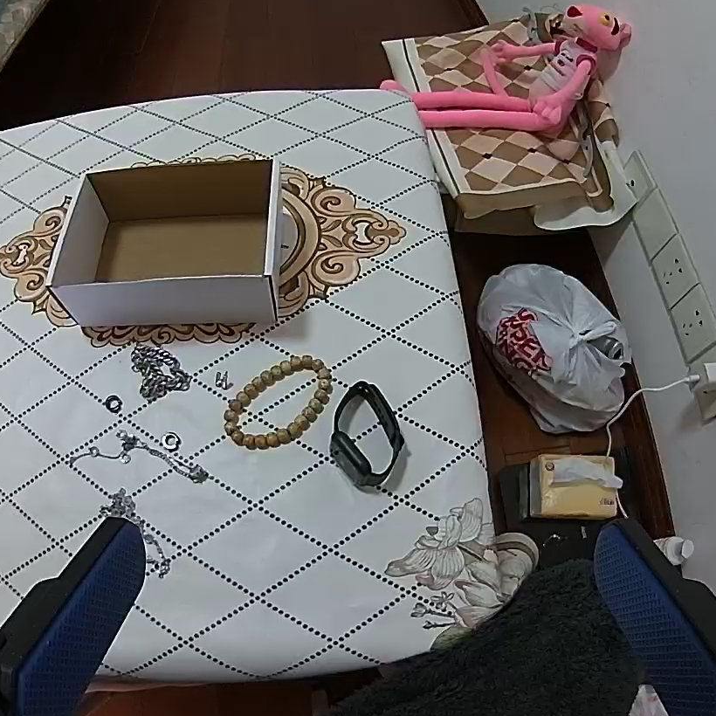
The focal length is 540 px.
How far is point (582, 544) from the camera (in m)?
0.774
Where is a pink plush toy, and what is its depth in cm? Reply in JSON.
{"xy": [589, 32], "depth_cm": 70.6}
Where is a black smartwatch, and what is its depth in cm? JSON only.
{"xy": [347, 454], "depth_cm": 36.7}
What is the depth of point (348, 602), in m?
0.353
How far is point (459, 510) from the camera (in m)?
0.383
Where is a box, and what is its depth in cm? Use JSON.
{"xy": [182, 241], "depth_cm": 46.0}
